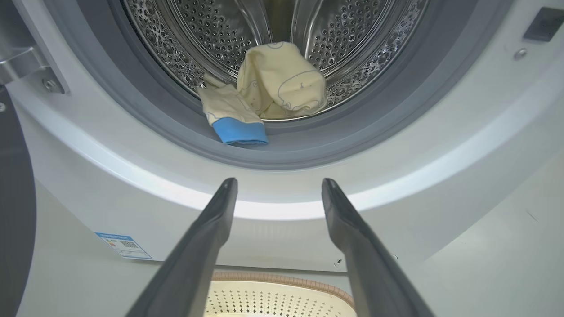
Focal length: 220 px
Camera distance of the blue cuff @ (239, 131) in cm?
24.0 cm.
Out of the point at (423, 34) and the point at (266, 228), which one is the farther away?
The point at (266, 228) is further away.
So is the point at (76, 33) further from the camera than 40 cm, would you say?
No.
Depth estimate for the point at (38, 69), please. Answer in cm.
The camera is 16.9 cm from the point at (38, 69).
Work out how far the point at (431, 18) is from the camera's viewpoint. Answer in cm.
Approximately 18.2 cm.
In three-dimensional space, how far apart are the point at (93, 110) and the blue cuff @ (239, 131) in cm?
Straight line: 13.4 cm.
